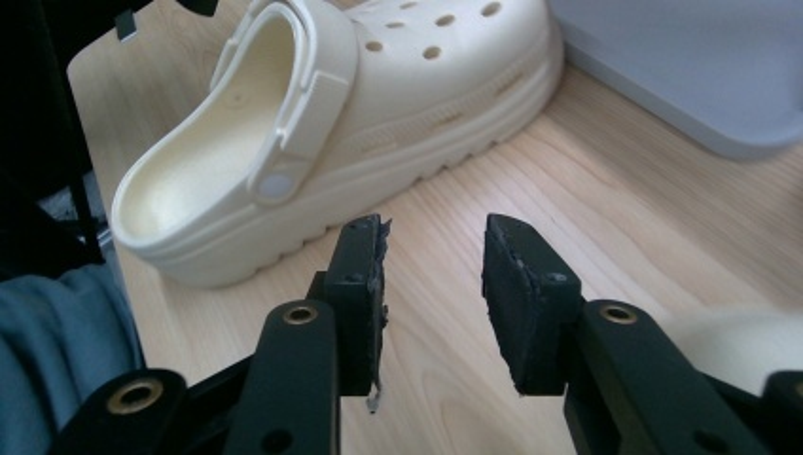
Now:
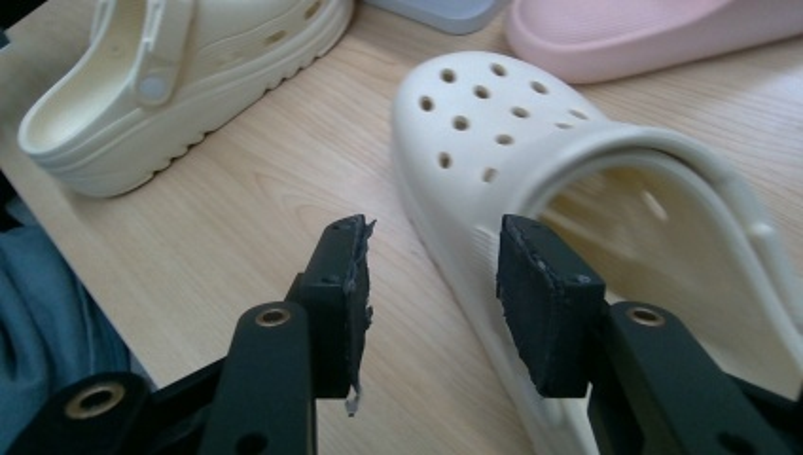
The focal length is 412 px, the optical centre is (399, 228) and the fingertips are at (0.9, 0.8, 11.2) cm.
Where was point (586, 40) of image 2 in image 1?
out of view
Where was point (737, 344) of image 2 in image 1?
out of view
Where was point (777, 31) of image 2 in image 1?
out of view
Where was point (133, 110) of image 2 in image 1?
[247, 207]
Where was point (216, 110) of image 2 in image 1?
[347, 204]
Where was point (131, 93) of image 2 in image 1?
[247, 191]
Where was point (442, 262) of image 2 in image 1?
out of view
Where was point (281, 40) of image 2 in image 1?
[453, 123]
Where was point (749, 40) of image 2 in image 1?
out of view
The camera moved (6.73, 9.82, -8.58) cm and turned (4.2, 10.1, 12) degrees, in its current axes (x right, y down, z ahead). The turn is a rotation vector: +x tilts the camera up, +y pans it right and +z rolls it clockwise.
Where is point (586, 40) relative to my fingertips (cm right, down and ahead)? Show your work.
In image 1: out of view, so can't triangulate
Depth ~ 23.7 cm
Right of the camera = (x - centre x) * depth / focal length = (586 - 399) * 23.7 / 412 = 10.8 cm
Down from the camera = (y - centre y) * depth / focal length = (40 - 228) * 23.7 / 412 = -10.8 cm
Offset = (right, down, depth) - fingertips = (10.8, -10.8, 23.7) - (0.9, 0.8, 11.2) = (9.9, -11.6, 12.5) cm
Between the fingers? no
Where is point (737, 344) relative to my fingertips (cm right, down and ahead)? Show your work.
In image 1: out of view, so can't triangulate
Depth ~ 16.1 cm
Right of the camera ~ 13.4 cm
Down from the camera ~ 4.6 cm
Offset = (right, down, depth) - fingertips = (13.4, 4.6, 16.1) - (0.9, 0.8, 11.2) = (12.5, 3.8, 4.9) cm
Between the fingers? no
